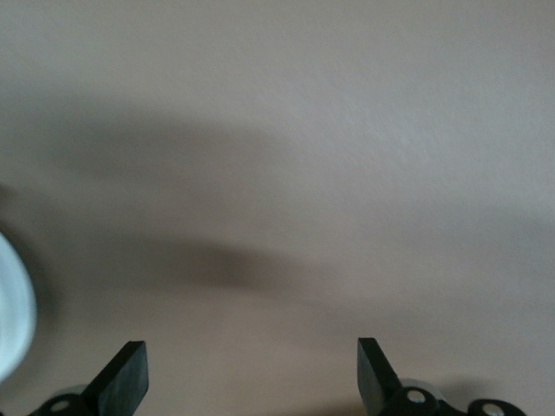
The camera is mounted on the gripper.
Q: What depth would a depth sensor at the camera report for the surface at (73, 64), in cm?
A: 20.5 cm.
Q: is the surface at (524, 359) further away than 20 cm from cam
Yes or no?
A: Yes.
Q: Tell me how far into the scene the surface at (16, 63) sits, measured from the camera. Answer in cm.
A: 20.2 cm.
Q: Judging from the image, how far is the surface at (225, 153) from the surface at (318, 316), in cm?
A: 13.0 cm.
Q: Is the surface at (33, 407) more than 50 cm from where the picture was taken? Yes or no?
A: No.
